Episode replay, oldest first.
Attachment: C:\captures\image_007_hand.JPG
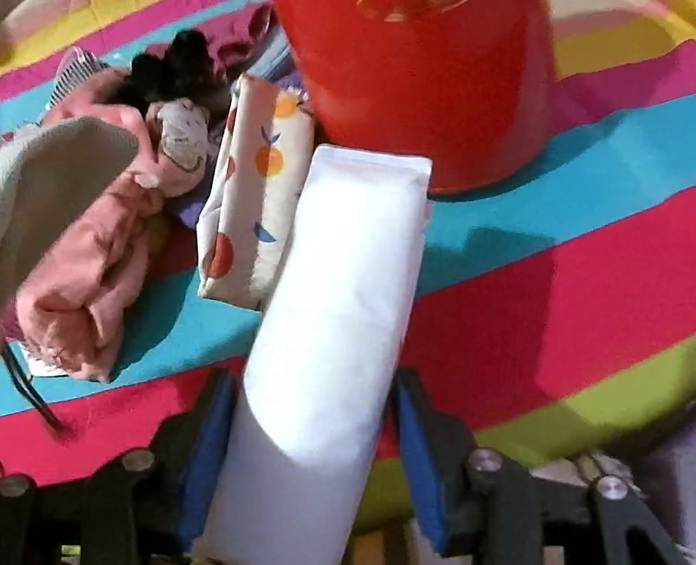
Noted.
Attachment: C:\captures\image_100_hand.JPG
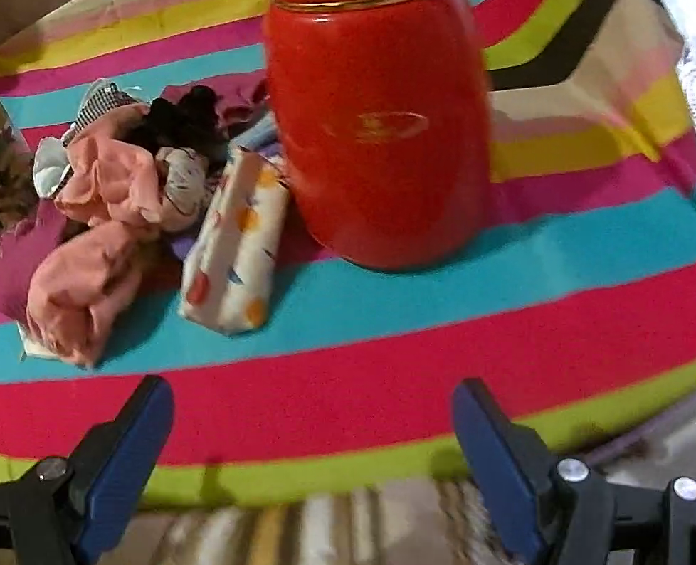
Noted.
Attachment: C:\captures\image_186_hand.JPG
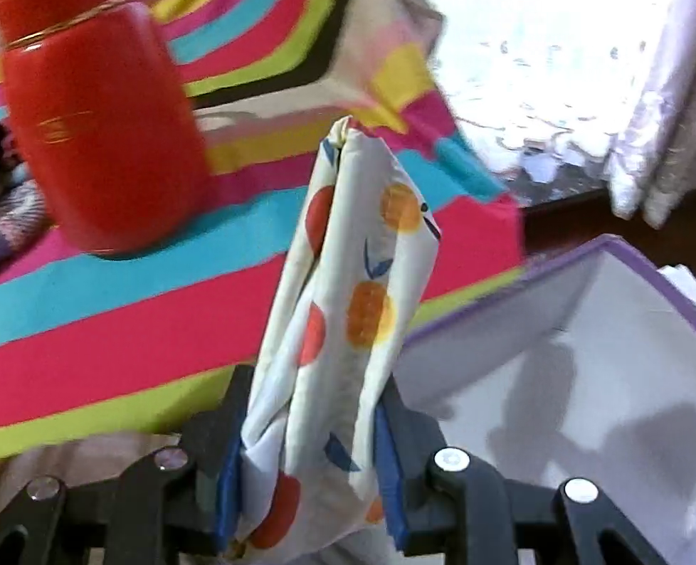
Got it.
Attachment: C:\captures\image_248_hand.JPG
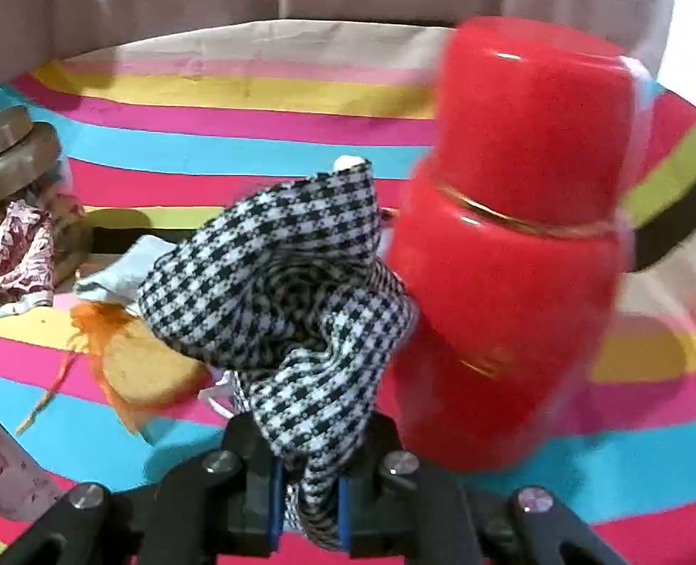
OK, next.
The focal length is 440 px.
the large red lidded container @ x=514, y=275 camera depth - 161 mm.
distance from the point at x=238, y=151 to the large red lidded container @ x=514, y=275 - 463 mm.
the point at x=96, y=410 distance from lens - 274 mm.
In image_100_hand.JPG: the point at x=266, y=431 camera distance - 234 mm.
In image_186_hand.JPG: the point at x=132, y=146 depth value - 237 mm.
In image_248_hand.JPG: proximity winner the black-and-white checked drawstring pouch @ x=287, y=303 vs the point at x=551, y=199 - The black-and-white checked drawstring pouch @ x=287, y=303.
